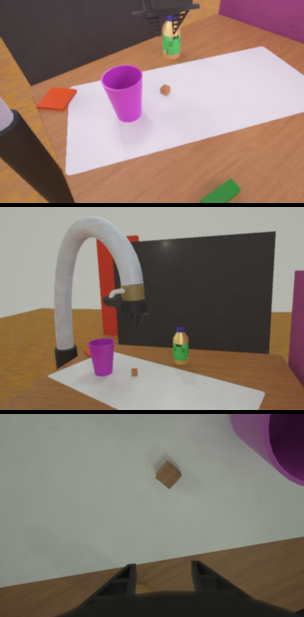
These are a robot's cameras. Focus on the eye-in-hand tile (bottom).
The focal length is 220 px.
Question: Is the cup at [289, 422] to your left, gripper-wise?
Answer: No.

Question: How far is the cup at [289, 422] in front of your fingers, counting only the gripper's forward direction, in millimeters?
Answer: 143 millimeters.

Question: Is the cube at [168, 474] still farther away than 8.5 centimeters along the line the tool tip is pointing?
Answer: Yes.

